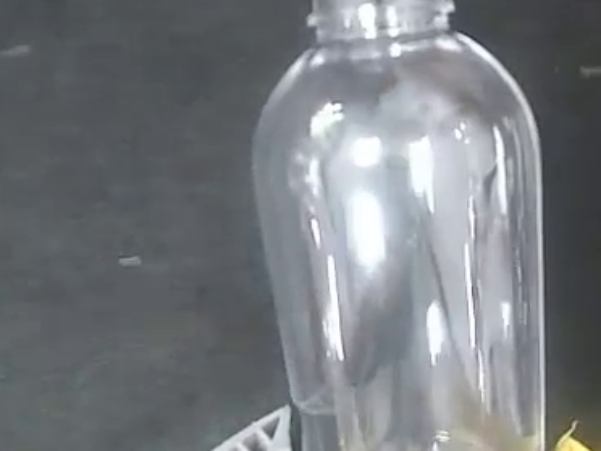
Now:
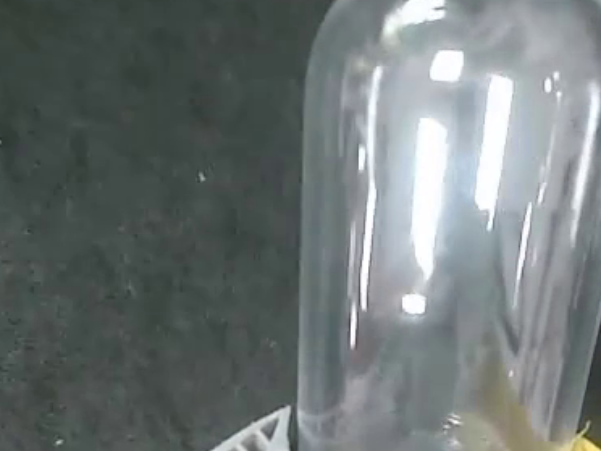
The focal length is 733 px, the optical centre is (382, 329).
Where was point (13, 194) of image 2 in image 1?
out of view
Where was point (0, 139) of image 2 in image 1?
out of view
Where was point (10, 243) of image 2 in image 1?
out of view
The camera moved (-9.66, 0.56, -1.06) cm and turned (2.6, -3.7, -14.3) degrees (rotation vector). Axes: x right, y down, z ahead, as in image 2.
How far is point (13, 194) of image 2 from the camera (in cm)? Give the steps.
Match in image 1: out of view, so can't triangulate
Depth ≈ 17.4 cm
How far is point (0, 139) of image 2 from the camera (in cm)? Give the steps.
Match in image 1: out of view, so can't triangulate
Depth ≈ 17.1 cm
